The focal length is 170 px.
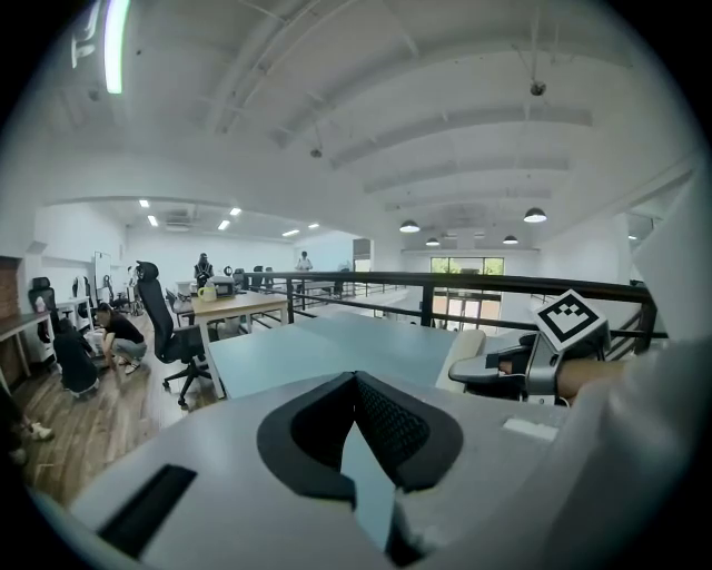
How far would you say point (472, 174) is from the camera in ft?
10.77

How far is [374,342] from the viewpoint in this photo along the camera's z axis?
69.3 cm

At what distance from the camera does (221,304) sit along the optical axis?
1.25m

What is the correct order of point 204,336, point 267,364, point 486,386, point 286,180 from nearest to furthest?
point 486,386 → point 267,364 → point 204,336 → point 286,180

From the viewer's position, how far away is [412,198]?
501.5cm

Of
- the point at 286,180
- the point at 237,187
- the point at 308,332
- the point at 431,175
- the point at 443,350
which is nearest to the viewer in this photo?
the point at 443,350

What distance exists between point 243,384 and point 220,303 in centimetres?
128.7

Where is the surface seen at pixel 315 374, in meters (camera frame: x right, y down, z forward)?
(-0.117, 0.262, 0.455)

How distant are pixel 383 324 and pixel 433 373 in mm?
485

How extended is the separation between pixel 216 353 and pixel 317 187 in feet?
13.76

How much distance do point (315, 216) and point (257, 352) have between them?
3916mm

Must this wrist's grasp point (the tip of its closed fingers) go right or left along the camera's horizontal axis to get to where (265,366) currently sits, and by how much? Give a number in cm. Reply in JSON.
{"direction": "left", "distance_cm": 29.5}

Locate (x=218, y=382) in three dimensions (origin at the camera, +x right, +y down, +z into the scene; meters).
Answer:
(-1.121, 0.795, 1.040)

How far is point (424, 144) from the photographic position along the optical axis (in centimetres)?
273.3

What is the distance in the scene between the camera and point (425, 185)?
4.22 m

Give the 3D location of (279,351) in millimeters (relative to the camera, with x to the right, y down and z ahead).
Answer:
(-284, 247, 580)

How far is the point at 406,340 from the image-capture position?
70.3cm

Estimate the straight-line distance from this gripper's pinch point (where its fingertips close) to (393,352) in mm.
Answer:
540

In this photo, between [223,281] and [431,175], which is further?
[431,175]

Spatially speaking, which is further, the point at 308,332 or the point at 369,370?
the point at 308,332

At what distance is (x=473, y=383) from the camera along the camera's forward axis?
0.16 m

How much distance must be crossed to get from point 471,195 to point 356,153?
350.8 centimetres

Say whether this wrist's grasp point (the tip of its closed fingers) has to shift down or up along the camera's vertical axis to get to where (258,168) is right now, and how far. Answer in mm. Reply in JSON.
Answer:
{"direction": "up", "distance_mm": 2338}

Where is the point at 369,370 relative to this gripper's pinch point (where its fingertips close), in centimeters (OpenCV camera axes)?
(3.8, 20.6, 37.4)

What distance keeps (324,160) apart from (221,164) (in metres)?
2.31

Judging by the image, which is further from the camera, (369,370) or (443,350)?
(443,350)

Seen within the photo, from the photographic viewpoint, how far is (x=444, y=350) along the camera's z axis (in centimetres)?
57.8
